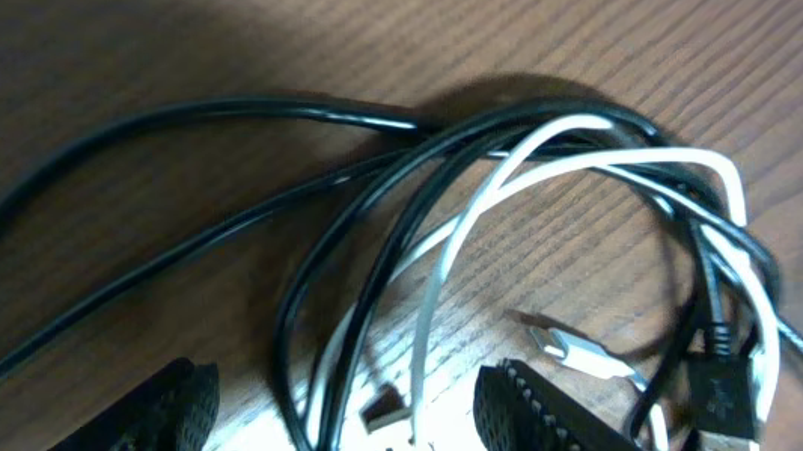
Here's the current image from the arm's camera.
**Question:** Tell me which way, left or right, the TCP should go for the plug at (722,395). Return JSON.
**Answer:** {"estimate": "right"}

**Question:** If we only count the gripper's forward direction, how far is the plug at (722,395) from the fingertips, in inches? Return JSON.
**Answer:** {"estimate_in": 0.9}

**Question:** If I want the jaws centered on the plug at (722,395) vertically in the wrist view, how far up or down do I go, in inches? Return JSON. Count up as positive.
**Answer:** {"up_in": -1.1}

